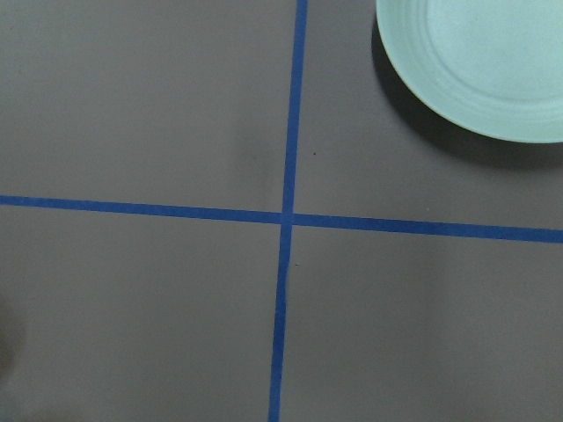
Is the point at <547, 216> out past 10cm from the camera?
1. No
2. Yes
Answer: 2. Yes
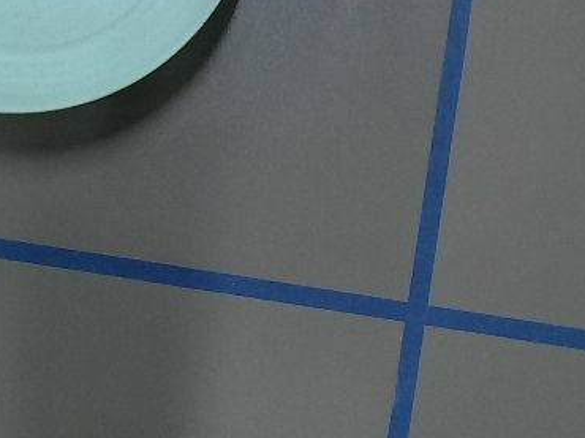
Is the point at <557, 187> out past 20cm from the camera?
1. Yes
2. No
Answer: 1. Yes
